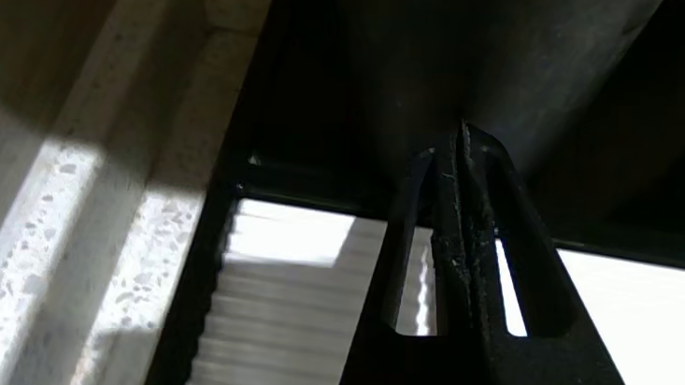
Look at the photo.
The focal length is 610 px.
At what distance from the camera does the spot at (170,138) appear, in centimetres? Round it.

The spot at (170,138) sits about 23 cm away.

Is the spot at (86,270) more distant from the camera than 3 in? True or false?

True.

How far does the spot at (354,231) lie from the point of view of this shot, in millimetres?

Depth: 157 mm.

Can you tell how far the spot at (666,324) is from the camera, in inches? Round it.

That's 6 in.

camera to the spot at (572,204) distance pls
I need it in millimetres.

Around 164 mm.

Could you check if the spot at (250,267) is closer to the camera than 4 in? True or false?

False.

